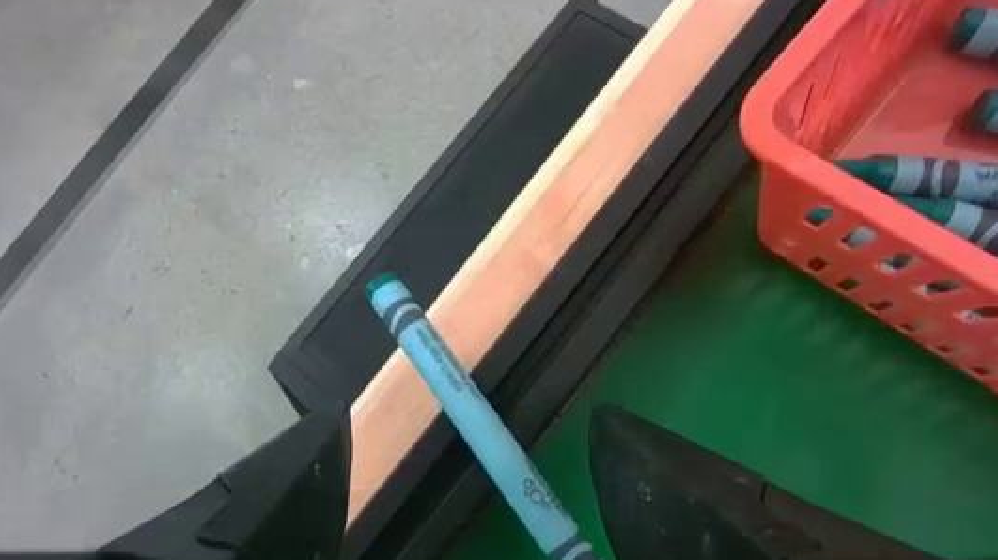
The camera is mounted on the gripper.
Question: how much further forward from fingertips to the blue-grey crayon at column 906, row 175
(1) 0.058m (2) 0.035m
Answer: (2)

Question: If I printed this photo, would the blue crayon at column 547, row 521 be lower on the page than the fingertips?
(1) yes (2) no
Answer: (1)

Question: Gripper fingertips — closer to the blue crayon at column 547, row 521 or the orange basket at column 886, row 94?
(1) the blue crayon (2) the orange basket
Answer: (1)

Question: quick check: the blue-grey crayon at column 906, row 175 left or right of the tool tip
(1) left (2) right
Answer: (2)

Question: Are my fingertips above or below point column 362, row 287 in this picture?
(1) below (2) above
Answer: (1)

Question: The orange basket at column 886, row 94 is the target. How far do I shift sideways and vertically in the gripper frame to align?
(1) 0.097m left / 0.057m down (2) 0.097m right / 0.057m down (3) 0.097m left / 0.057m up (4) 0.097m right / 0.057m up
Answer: (4)

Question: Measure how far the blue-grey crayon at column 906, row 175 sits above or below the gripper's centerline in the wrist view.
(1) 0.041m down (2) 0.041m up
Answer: (2)

